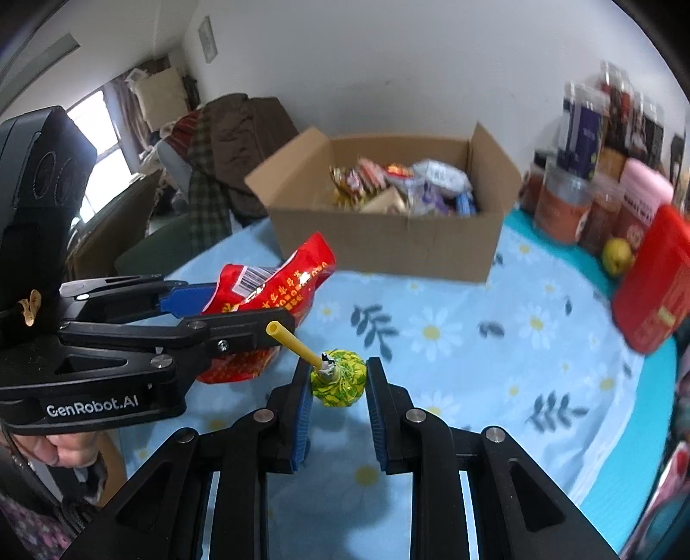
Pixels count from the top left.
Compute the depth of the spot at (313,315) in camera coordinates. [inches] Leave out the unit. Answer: 9.8
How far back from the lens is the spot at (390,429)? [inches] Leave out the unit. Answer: 2.8
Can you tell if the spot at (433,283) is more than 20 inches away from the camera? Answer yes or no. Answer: No
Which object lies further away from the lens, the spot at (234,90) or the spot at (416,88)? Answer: spot at (234,90)
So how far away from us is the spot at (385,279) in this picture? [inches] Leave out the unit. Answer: 10.5
